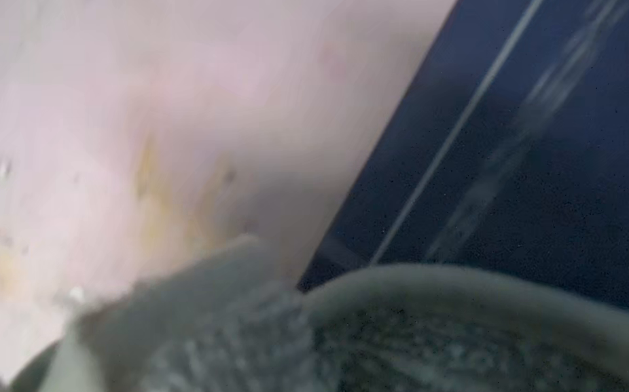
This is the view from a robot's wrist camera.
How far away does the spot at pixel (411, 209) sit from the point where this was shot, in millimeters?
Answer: Roughly 87 millimeters.
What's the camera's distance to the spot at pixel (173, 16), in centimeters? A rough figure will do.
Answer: 10 centimeters, roughly.
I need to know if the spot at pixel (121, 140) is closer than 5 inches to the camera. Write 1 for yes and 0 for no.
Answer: 1
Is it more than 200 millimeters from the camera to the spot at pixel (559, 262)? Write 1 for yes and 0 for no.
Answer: 0
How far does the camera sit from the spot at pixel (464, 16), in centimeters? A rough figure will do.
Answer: About 8 centimeters.
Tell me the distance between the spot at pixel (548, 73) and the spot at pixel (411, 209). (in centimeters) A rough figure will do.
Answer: Around 3 centimeters, point to point.
